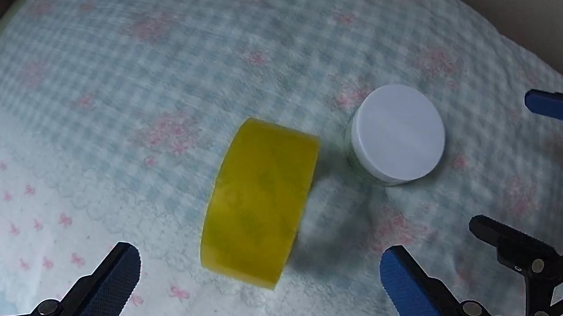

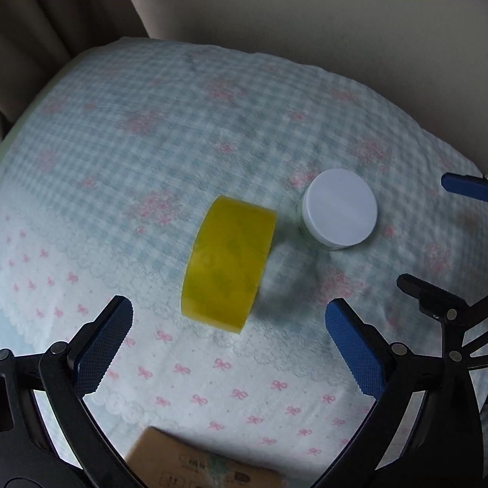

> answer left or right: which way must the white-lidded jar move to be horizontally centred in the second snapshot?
left
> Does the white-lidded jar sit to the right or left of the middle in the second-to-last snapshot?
right
